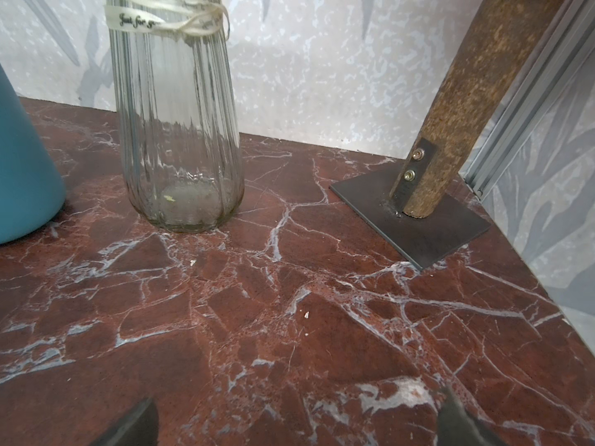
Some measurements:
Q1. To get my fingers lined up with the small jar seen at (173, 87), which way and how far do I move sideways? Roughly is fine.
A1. left: 0.08 m

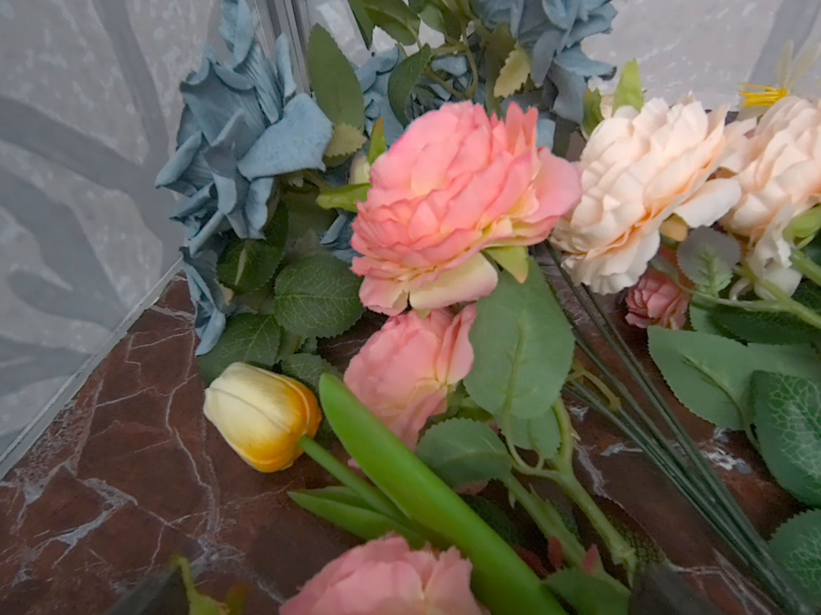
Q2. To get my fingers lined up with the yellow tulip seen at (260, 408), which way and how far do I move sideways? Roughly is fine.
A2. left: 0.05 m

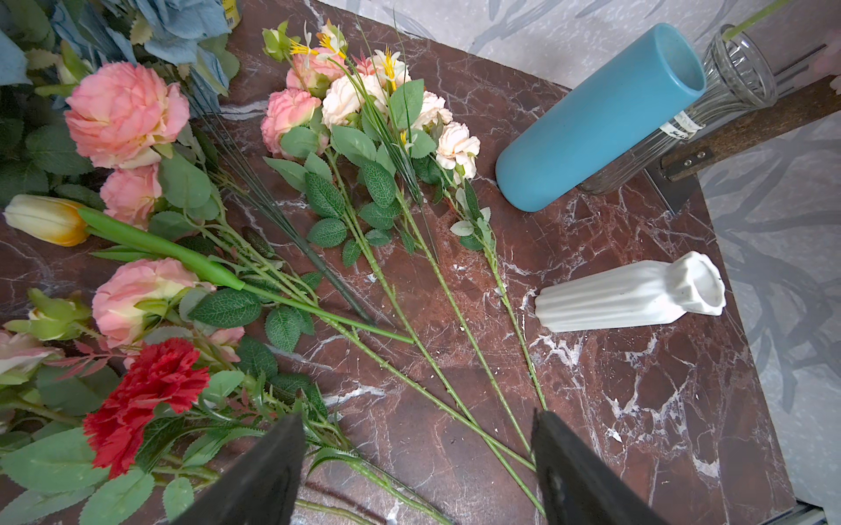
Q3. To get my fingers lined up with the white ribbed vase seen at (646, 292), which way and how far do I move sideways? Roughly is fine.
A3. right: 0.21 m

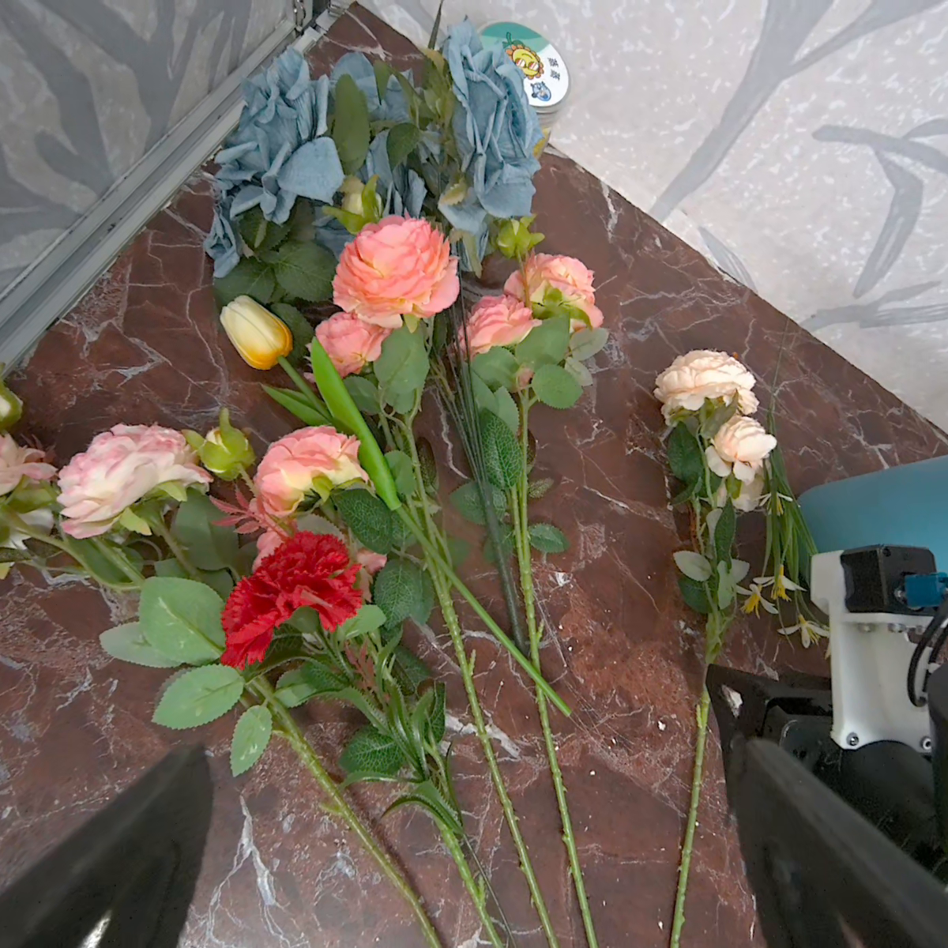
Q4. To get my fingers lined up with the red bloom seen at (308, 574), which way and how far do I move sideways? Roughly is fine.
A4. left: 0.08 m

